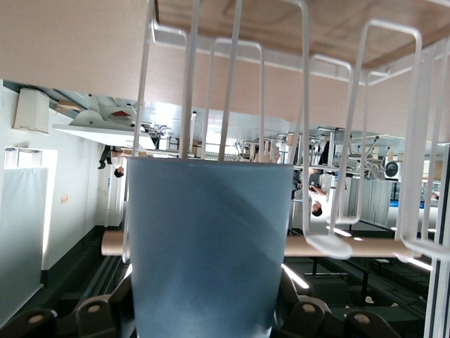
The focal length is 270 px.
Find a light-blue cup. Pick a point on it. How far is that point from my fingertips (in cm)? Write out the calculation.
Where the fingertips would meet: pixel (210, 275), depth: about 16.4 cm
Light-blue cup: pixel (208, 221), depth: about 11.3 cm
Forward = object depth - fingertip depth = 11.3 - 16.4 = -5.1 cm
Right of the fingertips: about 0.3 cm
Down from the fingertips: about -4.2 cm
Distance = sqrt(forward^2 + right^2 + down^2) = sqrt((-5.1)^2 + 0.3^2 + (-4.2)^2) = 6.6 cm
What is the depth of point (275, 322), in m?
0.13
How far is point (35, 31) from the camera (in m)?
0.26
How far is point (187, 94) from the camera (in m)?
0.16
